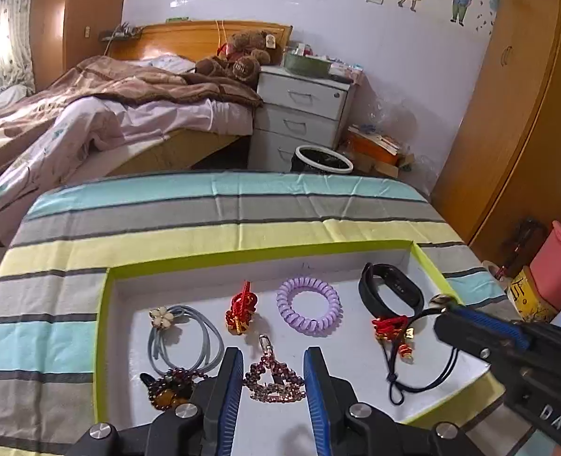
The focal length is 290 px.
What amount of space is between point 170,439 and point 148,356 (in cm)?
13.0

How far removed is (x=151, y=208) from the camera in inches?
11.74

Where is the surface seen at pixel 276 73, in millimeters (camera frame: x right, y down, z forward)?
(-12, -687, 1142)

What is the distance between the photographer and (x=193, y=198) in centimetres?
32.3

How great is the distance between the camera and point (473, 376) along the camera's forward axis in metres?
0.182

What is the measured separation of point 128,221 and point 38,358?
170 mm

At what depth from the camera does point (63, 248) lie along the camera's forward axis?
0.745 feet

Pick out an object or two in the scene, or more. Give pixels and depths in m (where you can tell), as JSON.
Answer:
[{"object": "purple coil hair tie", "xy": [309, 300]}, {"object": "small beaded crown charm", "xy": [274, 382]}, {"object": "green-rimmed tray", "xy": [100, 328], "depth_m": 0.143}, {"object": "black wristband", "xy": [391, 291], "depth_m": 0.255}]

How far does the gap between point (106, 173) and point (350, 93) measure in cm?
104.8

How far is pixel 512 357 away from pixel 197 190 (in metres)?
0.338

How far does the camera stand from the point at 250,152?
1.397m

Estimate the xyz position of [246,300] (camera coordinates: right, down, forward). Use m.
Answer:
(-0.023, 0.048, 0.187)

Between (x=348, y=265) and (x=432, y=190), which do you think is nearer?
(x=348, y=265)

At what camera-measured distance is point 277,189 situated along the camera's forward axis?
368 mm

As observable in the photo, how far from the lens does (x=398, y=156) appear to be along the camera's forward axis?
1.456 metres

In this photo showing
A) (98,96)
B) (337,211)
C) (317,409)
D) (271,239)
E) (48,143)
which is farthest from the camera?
(98,96)

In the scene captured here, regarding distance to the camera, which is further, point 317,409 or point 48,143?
point 48,143

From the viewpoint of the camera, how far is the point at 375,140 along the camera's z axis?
1.414m
